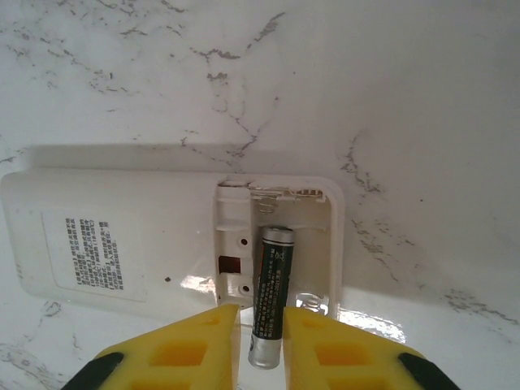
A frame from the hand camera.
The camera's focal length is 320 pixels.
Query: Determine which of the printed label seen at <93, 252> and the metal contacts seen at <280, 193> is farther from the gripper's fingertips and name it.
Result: the printed label
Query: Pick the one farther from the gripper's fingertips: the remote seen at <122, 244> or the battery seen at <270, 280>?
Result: the remote
